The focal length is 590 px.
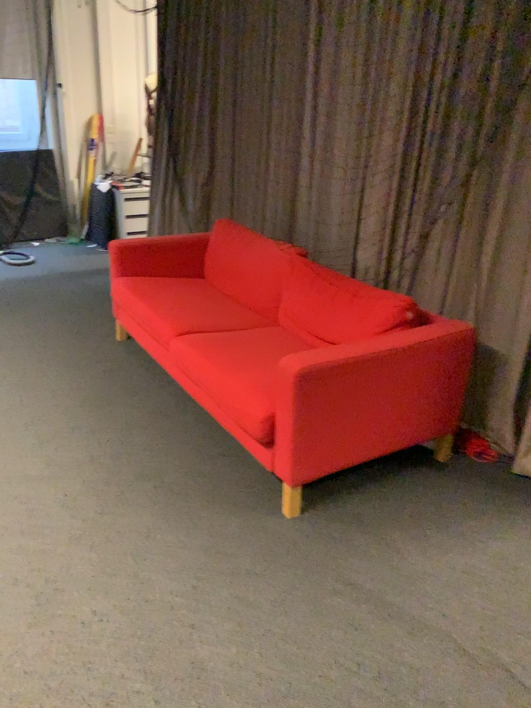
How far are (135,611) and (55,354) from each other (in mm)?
2098

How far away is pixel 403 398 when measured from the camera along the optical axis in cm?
229

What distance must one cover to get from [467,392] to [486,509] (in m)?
0.53

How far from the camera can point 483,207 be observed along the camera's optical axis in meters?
2.46

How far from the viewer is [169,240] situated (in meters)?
3.71

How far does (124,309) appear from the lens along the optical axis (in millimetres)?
3520

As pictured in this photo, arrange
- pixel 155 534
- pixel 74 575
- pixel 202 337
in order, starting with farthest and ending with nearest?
1. pixel 202 337
2. pixel 155 534
3. pixel 74 575

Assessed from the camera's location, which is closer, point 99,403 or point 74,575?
point 74,575

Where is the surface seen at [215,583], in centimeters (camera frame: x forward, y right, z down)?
(192, -16, 77)

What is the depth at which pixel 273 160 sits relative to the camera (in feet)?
12.6

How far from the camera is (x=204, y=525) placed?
2.18 m

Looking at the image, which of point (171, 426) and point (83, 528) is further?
point (171, 426)

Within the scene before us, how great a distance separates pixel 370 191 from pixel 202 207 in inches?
75.9

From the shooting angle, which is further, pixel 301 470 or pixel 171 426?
pixel 171 426

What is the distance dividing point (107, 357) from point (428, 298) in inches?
74.5

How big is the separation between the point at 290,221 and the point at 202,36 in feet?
5.31

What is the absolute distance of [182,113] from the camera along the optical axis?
180 inches

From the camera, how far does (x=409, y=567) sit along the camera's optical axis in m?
2.01

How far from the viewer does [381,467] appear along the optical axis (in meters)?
2.56

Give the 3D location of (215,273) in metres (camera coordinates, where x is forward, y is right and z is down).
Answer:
(3.63, -0.30, -0.45)

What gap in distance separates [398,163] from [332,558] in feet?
6.00

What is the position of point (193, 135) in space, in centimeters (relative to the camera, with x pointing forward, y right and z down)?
(451, -54, -162)

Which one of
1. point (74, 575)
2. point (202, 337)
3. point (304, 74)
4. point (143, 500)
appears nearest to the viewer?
point (74, 575)
